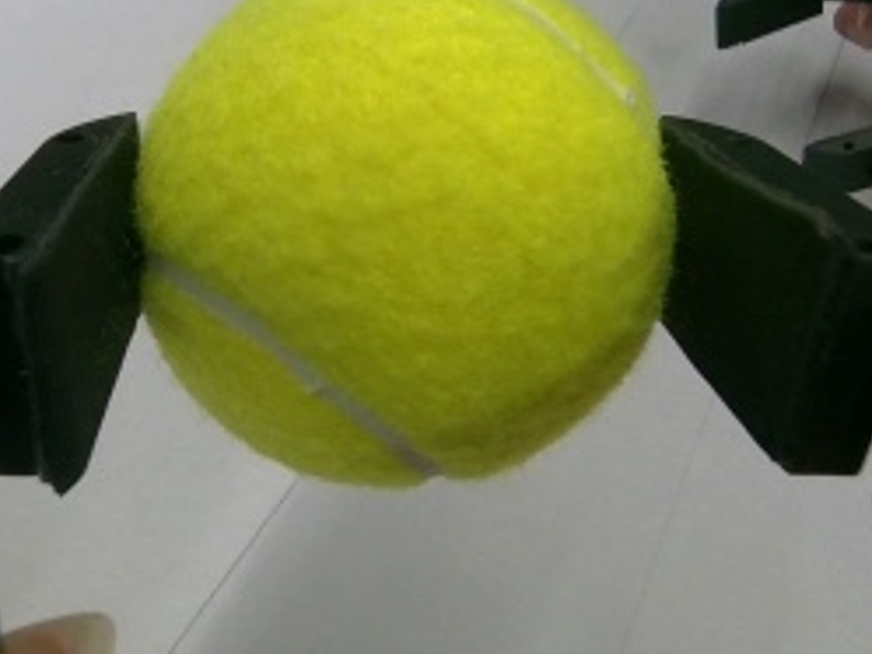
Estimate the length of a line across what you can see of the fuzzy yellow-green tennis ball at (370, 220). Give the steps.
Actual span ≈ 6.4 cm
Opposite edges: (141, 220), (670, 220)
Span in the image = 670 − 141 = 529 px
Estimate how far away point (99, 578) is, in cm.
17.7
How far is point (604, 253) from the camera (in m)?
0.08
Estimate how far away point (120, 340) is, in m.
0.10
